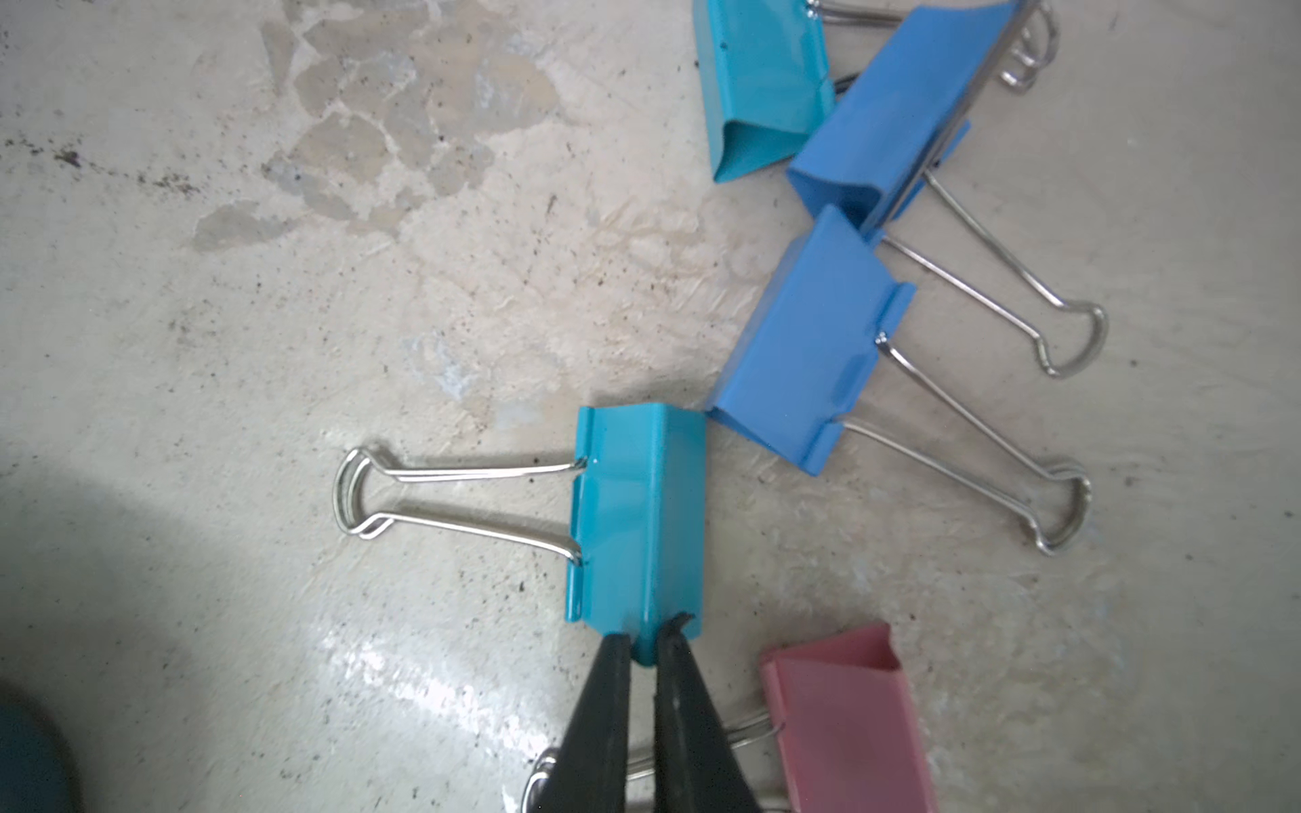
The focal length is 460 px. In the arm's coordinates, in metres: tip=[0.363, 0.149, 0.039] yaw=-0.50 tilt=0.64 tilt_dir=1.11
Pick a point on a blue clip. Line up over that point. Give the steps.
Blue clip: pixel (634, 546)
Going straight down, the gripper lands at: (646, 661)
Offset right in the image ~ -0.003 m
Offset up in the image ~ 0.022 m
Image right, in the arm's axes = (cos(yaw), sin(yaw)) = (cos(-0.50), sin(-0.50)) = (0.878, -0.479)
Image up, in the arm's axes = (-sin(yaw), cos(yaw)) = (0.479, 0.878)
Move = offset right * image right + offset up * image up = -0.003 * (0.878, -0.479) + 0.022 * (0.479, 0.878) = (0.008, 0.021) m
Target = tip + move = (0.363, 0.149) + (0.008, 0.021) = (0.371, 0.170) m
Length of the move = sqrt(0.008**2 + 0.021**2) = 0.022 m
Already lined up (within 0.02 m)? 0.022 >= 0.02, so no
